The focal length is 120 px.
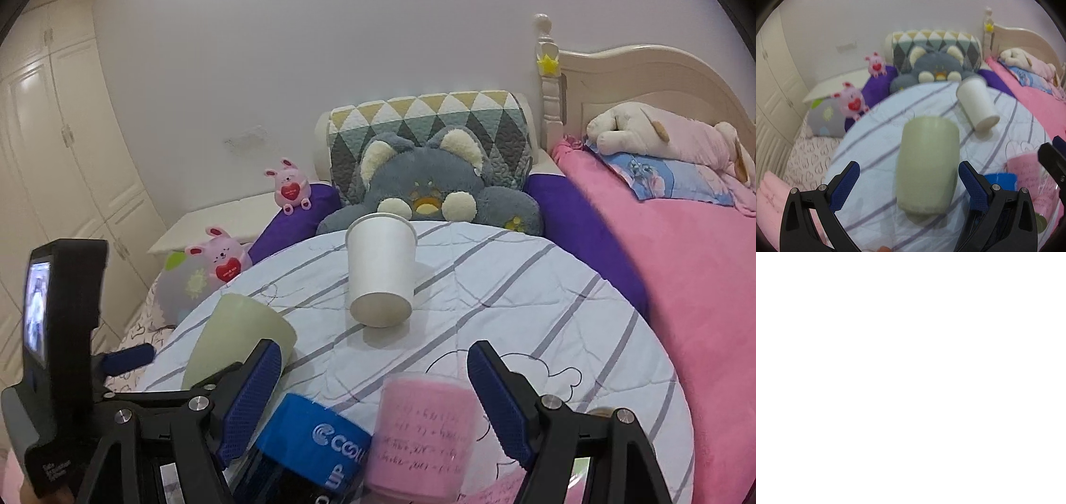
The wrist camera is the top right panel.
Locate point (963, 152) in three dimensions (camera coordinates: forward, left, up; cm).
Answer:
(17.6, -9.0, -4.1)

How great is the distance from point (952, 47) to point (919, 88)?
59.5 cm

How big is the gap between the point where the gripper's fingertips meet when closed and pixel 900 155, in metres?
0.009

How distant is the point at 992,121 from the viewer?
6.57 inches

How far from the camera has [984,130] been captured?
18.9 centimetres

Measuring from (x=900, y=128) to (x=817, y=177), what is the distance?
2.548 feet

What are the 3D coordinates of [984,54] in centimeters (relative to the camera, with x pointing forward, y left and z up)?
(75.0, -66.9, 64.1)

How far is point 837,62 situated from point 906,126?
1.35 m

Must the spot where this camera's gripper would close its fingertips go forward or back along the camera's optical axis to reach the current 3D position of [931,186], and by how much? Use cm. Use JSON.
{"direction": "back", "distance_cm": 3.0}

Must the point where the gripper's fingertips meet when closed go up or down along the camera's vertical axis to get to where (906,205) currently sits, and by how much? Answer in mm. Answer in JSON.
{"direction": "down", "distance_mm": 41}

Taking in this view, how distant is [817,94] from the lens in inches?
37.08

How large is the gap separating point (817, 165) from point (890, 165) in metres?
0.81

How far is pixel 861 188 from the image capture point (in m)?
0.15

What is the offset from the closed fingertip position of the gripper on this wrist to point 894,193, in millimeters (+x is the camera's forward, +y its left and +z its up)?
(19, 19, -57)

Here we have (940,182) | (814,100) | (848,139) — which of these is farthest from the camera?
(814,100)

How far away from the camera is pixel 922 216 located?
12.5 cm

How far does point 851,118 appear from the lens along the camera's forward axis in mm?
460

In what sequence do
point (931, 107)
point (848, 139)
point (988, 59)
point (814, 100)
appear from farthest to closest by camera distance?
point (814, 100) > point (988, 59) > point (931, 107) > point (848, 139)

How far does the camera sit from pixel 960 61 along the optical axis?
64.5cm

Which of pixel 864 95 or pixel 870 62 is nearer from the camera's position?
pixel 864 95

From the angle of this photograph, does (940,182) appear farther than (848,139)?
No

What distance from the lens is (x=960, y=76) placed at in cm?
64.1

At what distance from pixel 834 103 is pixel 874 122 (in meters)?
0.76

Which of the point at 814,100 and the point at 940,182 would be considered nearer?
the point at 940,182

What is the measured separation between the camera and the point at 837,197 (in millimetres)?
62

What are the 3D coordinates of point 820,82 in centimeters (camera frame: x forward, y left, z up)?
(115.9, 114.6, 58.4)

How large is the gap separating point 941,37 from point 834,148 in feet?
3.60
